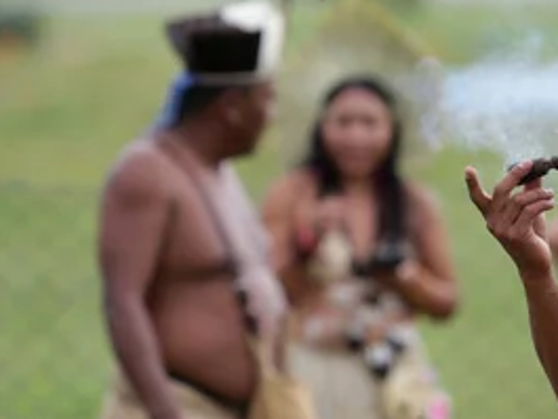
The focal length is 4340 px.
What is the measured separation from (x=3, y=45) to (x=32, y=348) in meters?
27.3

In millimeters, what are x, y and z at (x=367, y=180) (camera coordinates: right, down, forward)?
(254, -85, 12471)

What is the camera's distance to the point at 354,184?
12.5 meters

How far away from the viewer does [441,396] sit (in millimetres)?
12450

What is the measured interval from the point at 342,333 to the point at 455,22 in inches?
1273

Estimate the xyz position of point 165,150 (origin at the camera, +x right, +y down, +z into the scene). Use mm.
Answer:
(-270, -140, 10307)

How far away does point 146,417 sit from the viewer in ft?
33.7

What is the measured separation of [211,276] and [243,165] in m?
16.6

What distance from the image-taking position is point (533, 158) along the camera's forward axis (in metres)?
6.75

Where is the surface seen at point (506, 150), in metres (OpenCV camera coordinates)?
(0.38, -0.10, 7.24)

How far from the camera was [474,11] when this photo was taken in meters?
47.7

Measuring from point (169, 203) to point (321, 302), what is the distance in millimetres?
2314

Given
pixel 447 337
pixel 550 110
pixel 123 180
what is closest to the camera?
pixel 550 110

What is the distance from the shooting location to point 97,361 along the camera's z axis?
18.1 meters

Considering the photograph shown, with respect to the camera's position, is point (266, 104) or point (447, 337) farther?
point (447, 337)

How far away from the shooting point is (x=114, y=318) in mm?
9940

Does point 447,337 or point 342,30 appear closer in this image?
point 342,30

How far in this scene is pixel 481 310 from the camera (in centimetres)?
1949

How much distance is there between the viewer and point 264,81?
10583 millimetres

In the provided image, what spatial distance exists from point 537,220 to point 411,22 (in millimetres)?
37588

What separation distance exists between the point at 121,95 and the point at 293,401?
90.0 ft

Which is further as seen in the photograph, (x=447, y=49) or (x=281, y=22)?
(x=447, y=49)

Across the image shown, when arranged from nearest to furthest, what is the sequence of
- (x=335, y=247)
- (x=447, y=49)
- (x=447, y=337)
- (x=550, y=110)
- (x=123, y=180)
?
(x=550, y=110) < (x=123, y=180) < (x=335, y=247) < (x=447, y=337) < (x=447, y=49)
